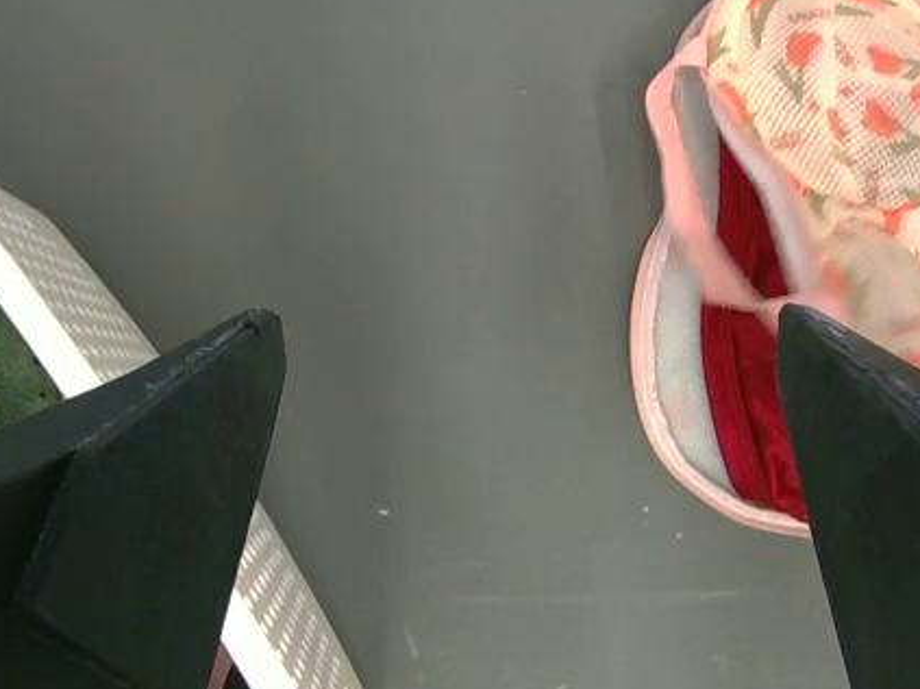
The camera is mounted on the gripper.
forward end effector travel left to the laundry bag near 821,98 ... 243 mm
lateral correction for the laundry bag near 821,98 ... right
